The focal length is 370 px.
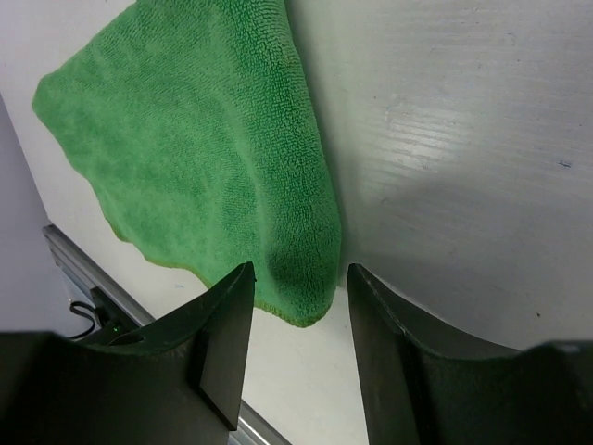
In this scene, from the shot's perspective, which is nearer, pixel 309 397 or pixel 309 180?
pixel 309 180

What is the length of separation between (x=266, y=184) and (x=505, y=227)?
0.086 m

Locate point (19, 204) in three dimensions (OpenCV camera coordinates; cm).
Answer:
(-44.8, -3.8, 56.8)

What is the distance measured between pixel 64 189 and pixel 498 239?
49.0cm

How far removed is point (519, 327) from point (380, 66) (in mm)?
98

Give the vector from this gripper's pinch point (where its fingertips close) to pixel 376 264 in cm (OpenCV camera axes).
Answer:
(3.1, -0.3, 0.2)

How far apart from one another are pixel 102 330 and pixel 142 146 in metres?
0.311

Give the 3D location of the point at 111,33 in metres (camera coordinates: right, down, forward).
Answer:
(-0.099, -0.100, 0.186)

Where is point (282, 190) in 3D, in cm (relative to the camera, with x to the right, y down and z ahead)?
(-0.8, -1.5, 14.2)

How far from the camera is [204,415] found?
0.076 m

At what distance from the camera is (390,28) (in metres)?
0.112

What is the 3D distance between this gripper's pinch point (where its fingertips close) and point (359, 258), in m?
0.027

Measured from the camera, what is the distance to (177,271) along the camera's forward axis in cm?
29.8

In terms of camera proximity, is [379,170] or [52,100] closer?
[379,170]

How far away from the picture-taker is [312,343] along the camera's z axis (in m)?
0.205

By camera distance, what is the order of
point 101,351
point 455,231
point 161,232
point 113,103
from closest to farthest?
point 101,351
point 455,231
point 113,103
point 161,232

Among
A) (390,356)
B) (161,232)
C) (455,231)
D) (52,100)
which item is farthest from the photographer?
(52,100)

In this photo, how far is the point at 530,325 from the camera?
0.117m

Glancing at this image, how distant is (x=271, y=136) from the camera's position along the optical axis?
13.6 centimetres

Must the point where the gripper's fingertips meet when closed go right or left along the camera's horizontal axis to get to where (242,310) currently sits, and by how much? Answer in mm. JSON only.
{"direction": "left", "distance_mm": 19}

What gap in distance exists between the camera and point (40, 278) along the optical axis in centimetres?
62.6

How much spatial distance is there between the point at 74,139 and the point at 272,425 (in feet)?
0.897

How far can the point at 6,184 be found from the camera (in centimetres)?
54.7

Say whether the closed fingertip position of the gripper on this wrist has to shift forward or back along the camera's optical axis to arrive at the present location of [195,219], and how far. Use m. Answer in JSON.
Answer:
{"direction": "forward", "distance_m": 0.059}

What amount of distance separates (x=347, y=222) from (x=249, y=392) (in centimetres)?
19.8

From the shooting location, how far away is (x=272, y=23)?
12.3cm
